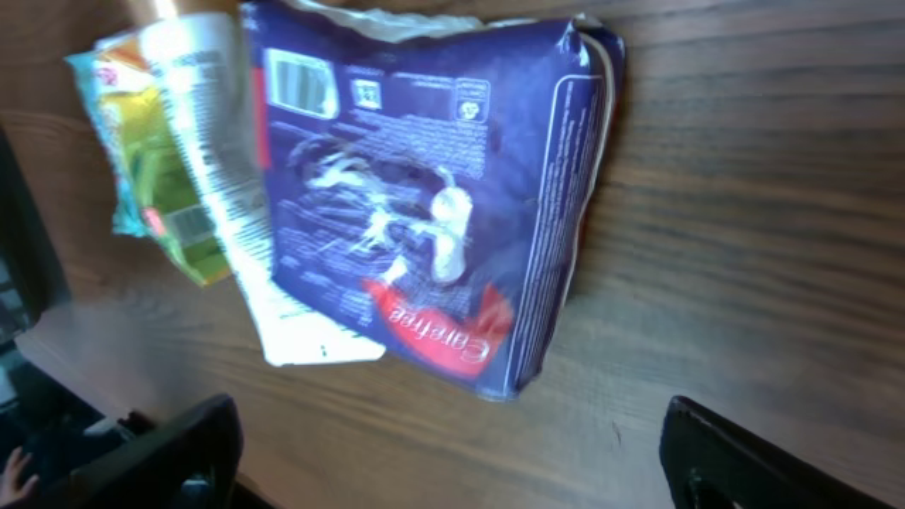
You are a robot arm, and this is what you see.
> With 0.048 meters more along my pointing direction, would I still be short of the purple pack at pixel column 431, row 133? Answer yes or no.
Yes
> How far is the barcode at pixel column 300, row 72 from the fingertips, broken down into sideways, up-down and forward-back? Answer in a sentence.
I'd say 0.050 meters to the left, 0.062 meters up and 0.092 meters forward.
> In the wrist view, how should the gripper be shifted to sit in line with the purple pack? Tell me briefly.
About 0.005 meters to the left and 0.047 meters up.
